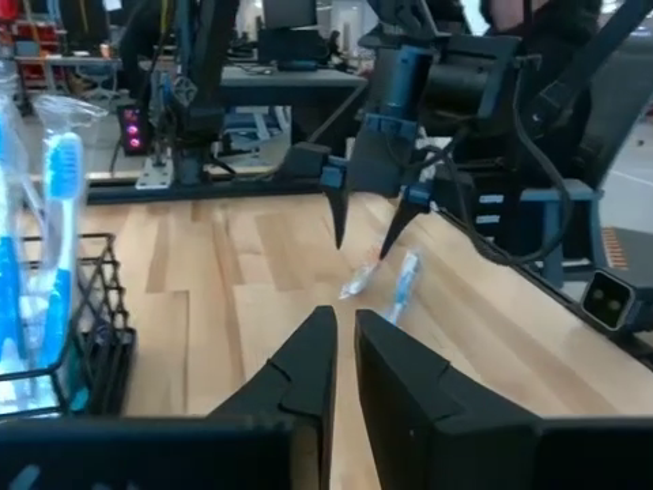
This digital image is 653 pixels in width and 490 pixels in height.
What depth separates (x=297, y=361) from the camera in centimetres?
7.6

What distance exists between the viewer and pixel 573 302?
444mm

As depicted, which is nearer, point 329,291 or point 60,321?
point 60,321

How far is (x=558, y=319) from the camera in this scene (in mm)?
426

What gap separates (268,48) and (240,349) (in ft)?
3.694

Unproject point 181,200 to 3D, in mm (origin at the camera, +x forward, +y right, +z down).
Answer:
(683, -229, -69)

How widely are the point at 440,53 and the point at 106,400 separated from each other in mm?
379

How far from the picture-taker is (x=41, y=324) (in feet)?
0.688

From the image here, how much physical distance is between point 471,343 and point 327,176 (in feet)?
0.666

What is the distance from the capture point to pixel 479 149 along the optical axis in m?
0.922

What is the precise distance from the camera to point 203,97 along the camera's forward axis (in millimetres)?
612

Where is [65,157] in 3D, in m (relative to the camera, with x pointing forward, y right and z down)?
(0.193, -0.119, -0.040)

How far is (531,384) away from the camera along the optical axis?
341mm

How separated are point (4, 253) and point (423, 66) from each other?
347 mm

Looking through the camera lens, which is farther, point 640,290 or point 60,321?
point 640,290

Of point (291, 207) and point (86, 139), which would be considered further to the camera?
point (291, 207)

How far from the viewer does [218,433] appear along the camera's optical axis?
0.115ft

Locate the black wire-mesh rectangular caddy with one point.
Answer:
[15, 339]
